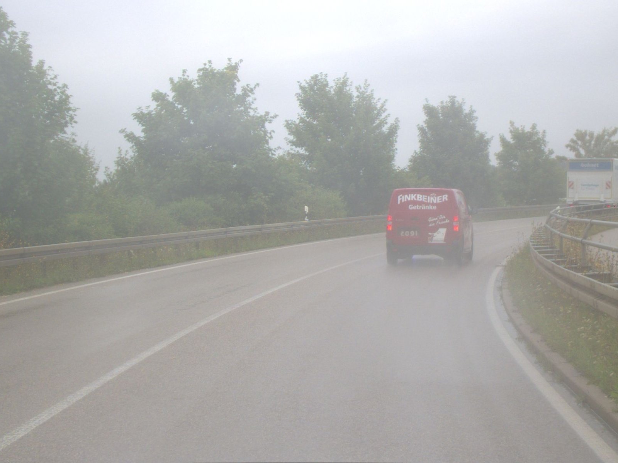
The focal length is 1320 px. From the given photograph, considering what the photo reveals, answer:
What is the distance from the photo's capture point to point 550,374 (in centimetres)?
1213

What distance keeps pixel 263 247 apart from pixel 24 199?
37.2 ft

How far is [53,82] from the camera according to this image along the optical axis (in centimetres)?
3194

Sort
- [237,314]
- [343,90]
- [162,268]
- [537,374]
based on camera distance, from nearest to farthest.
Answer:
[537,374] < [237,314] < [162,268] < [343,90]

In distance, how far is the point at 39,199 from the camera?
1217 inches

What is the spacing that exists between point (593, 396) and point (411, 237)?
2115cm

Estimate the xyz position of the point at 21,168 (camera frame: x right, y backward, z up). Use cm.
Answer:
(-677, -3098, 147)

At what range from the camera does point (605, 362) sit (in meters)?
11.3

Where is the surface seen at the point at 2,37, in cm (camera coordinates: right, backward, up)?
(-727, -3133, 459)

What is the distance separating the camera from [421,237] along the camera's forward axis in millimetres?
31491

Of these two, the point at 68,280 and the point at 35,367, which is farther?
the point at 68,280

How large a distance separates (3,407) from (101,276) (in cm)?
1726

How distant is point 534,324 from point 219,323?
3.96 m

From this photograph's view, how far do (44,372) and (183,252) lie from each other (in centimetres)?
2323

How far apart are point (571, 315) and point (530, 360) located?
2774mm

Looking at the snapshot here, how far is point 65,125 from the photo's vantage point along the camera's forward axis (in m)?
32.1

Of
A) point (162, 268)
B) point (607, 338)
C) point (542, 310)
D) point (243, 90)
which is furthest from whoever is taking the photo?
point (243, 90)

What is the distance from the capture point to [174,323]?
55.2 feet

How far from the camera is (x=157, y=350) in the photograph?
45.4 ft

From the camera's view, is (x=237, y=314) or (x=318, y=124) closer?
(x=237, y=314)

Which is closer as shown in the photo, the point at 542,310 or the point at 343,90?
the point at 542,310

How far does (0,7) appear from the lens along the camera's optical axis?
106 ft

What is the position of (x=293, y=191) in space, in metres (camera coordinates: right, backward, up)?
(-0.59, -50.15, 1.50)
